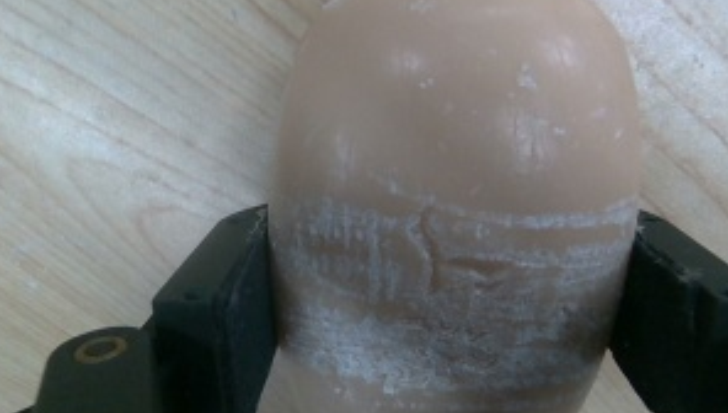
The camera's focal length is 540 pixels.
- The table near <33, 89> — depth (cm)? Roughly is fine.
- 10 cm.
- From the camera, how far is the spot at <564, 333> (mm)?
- 73 mm.
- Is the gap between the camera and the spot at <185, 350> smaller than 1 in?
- No.
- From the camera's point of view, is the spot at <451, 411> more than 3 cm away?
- Yes.
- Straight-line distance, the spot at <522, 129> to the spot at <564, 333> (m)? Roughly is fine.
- 0.03 m.
